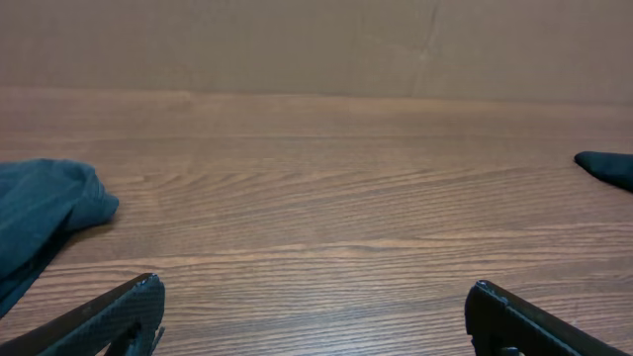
[request] Robot, how far are your fingertips from the cloth at (55, 201)? Roughly is fine. Tell me briefly.
[reply] The Euclidean distance from the gripper fingertips to the cloth at (55, 201) is 29cm.
